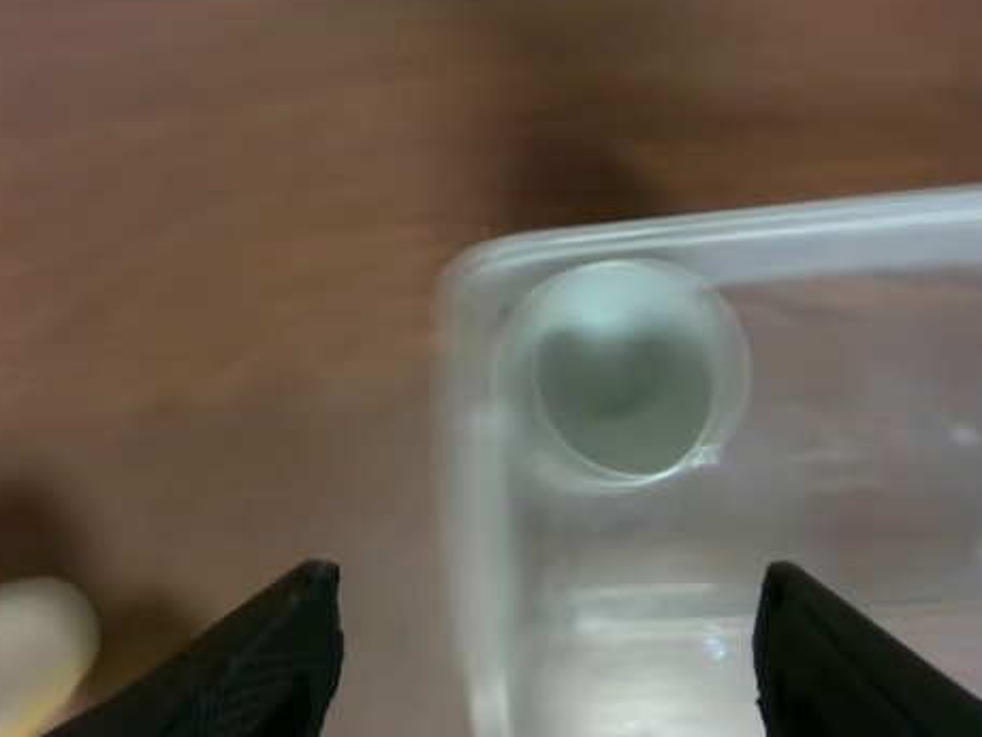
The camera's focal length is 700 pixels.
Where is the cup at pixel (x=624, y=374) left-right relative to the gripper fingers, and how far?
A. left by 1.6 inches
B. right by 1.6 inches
B.
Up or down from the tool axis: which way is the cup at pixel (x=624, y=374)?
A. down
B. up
A.
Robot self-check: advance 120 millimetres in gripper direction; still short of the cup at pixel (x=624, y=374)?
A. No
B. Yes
B.
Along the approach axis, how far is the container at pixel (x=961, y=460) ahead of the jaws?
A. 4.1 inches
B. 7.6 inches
B.
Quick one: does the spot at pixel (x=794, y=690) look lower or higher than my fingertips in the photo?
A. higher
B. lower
B.
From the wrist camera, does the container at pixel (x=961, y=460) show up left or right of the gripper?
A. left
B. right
B.
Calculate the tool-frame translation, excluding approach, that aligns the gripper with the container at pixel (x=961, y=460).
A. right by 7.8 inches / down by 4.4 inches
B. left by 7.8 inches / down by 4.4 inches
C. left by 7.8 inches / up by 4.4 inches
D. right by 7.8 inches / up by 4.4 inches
A.
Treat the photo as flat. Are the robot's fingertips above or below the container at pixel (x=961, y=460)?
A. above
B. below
B.
